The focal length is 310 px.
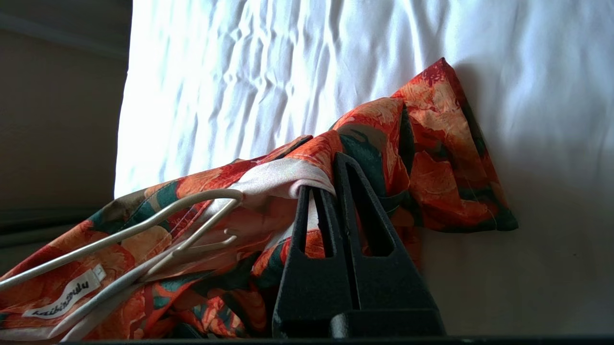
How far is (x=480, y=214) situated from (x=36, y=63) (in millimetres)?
1549

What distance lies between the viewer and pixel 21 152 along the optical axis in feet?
3.921

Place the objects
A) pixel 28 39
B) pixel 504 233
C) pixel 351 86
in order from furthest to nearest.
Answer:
pixel 28 39 → pixel 351 86 → pixel 504 233

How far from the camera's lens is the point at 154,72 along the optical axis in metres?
0.604

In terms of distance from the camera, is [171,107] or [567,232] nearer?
[567,232]

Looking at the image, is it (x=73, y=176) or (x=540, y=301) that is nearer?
(x=540, y=301)

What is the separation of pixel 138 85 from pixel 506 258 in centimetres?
69.5

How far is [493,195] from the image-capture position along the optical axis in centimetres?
23.5

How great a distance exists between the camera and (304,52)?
38.5 cm

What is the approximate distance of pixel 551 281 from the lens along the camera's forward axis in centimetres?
22.7

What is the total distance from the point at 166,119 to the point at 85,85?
101.3 cm

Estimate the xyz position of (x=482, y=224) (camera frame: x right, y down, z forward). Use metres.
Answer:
(0.136, 0.041, 0.237)

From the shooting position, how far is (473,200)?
235 mm

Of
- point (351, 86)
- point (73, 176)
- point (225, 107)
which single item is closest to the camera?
point (351, 86)

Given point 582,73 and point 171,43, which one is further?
point 171,43

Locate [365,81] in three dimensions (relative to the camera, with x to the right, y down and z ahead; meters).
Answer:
(0.063, -0.097, 0.331)

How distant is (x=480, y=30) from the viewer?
261mm

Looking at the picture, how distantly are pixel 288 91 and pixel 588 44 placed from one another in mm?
294

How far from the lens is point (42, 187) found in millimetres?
1270

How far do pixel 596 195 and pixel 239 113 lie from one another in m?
0.406

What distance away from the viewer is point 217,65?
49.2 cm

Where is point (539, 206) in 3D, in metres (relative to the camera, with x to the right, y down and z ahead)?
(0.178, 0.026, 0.233)

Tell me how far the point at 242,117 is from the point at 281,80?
8.5 cm
